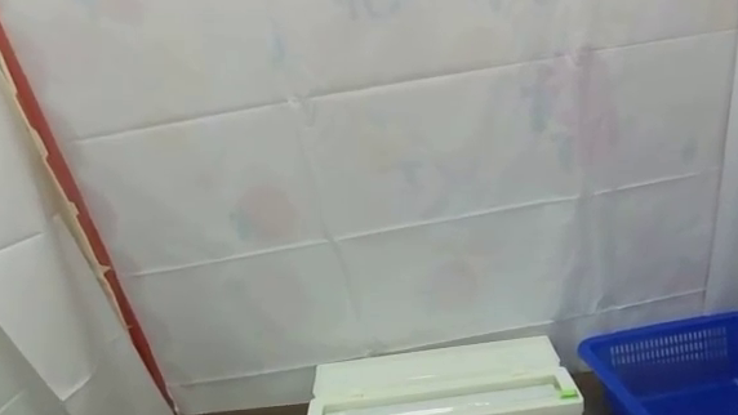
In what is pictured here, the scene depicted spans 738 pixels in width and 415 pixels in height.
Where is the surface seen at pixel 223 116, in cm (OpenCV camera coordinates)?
(-18.0, -12.2, 80.8)

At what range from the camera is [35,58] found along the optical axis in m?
0.809

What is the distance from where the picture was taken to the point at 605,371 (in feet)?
2.343

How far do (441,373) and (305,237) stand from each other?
0.279 meters

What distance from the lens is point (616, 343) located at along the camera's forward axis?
0.776 m

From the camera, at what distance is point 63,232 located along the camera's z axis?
0.848 m

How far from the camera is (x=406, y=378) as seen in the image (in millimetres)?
800

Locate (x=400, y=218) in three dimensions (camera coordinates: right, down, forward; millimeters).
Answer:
(42, 17, 826)

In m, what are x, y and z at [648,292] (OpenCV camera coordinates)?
(0.417, 0.137, 0.860)

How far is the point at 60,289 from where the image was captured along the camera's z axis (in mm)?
805

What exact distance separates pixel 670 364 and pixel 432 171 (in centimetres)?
44.1

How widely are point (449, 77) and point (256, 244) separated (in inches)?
13.99

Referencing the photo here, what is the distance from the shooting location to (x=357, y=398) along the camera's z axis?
77.6 cm

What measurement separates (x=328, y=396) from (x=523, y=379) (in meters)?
0.262

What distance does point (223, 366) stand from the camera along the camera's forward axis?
2.981 feet

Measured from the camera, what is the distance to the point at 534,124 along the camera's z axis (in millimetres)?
789

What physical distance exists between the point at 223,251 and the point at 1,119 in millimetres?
301
